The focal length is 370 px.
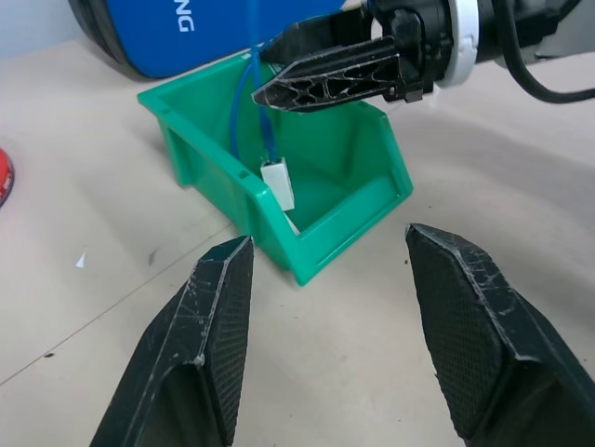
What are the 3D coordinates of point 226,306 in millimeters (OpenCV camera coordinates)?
(-14, 16, 70)

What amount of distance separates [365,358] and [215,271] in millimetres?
170

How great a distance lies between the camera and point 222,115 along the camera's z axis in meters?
0.308

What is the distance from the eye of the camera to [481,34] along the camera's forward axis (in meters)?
0.169

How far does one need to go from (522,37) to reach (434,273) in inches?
6.28

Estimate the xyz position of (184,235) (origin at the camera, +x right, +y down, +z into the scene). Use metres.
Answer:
(-0.086, 0.008, 0.279)

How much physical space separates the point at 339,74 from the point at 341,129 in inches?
4.63

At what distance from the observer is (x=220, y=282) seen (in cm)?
7.0

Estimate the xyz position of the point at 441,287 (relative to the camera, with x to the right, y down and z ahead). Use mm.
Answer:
(31, 14, 79)

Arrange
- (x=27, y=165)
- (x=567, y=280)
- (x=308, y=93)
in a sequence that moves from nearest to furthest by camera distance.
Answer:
(x=308, y=93) < (x=567, y=280) < (x=27, y=165)

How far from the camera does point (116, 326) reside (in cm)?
23.2

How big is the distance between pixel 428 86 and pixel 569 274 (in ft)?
0.588

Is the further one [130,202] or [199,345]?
[130,202]

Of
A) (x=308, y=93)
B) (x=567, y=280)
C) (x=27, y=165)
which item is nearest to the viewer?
(x=308, y=93)

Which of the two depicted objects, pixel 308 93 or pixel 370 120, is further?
pixel 370 120

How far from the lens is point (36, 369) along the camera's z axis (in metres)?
0.215

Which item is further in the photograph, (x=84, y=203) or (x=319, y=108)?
(x=84, y=203)

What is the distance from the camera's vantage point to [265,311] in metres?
0.237

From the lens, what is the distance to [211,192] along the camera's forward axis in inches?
11.23

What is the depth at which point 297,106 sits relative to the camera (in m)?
0.181

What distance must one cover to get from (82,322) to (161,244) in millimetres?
73

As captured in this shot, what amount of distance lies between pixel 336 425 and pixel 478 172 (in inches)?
9.58

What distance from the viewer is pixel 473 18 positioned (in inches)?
6.40
